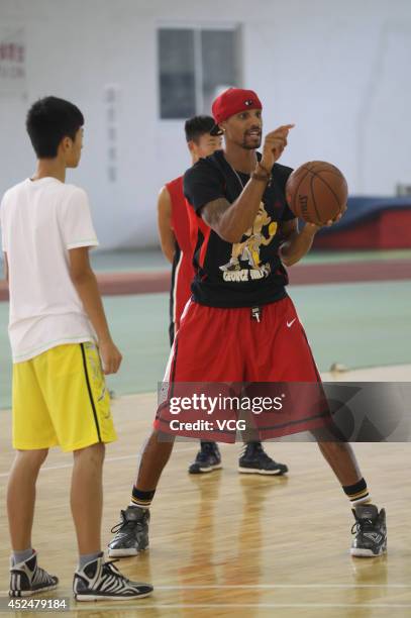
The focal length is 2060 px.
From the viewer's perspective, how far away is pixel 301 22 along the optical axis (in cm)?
4120

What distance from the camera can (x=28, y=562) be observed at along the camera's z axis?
670 centimetres

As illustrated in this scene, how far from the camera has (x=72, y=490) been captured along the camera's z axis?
640 cm

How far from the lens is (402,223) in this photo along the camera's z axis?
36.5 metres

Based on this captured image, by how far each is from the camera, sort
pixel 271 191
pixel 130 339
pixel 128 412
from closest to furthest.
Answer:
pixel 271 191 < pixel 128 412 < pixel 130 339

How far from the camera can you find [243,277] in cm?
747

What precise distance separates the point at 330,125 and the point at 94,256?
23.4ft

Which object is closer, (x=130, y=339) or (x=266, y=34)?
(x=130, y=339)

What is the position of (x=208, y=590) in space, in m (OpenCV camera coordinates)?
(0.01, 0.92, 6.77)

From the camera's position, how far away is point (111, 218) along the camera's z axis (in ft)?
128

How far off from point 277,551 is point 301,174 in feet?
4.55

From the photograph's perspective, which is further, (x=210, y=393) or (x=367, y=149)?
(x=367, y=149)

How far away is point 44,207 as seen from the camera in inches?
248

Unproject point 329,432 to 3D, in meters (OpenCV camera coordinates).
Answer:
(0.45, 0.44, 7.41)

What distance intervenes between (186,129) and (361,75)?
107ft

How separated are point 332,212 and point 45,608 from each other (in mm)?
1961

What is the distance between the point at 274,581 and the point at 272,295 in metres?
1.17

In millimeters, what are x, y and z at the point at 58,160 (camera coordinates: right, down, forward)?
(-464, -469, 6496)

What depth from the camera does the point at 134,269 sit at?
3190 centimetres

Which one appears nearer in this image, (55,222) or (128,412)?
(55,222)

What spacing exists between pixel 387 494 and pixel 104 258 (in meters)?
27.8

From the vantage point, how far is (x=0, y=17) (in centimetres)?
3731

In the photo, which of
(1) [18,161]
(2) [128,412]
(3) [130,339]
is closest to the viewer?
(2) [128,412]
